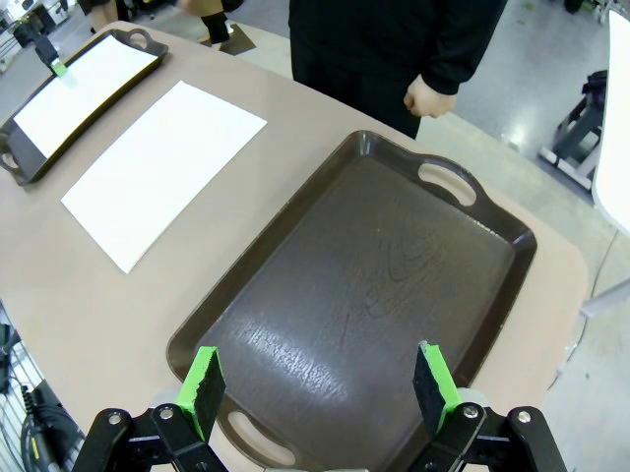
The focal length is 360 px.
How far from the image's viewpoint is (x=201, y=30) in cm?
210.9

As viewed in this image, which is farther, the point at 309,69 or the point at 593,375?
the point at 593,375

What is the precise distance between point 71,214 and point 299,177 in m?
0.363

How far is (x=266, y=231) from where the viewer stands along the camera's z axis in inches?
16.00

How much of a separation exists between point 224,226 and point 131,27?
63.0 centimetres

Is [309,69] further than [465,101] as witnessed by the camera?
No

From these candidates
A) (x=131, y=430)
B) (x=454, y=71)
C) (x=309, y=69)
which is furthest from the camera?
(x=309, y=69)

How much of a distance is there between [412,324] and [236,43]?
220.7 cm

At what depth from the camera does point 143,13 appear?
237.1cm

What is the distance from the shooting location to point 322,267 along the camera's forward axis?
1.336 ft

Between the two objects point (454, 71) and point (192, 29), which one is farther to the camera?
point (192, 29)

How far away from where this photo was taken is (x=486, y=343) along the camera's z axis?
349 mm

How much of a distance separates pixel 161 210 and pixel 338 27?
0.446m

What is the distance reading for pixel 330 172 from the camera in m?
0.446

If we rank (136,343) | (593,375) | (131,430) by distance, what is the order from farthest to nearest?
(593,375) → (136,343) → (131,430)

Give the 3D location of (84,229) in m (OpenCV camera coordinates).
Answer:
(-0.343, -0.027, 0.447)

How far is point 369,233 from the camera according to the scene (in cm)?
42.2

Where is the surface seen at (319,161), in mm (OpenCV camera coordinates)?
(4, -115, 466)

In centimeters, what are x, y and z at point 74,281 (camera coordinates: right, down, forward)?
(-33.9, 4.8, 41.5)

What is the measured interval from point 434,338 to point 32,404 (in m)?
0.685

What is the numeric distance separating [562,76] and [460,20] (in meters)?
2.340

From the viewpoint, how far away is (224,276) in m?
0.385

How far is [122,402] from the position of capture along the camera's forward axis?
0.351 meters
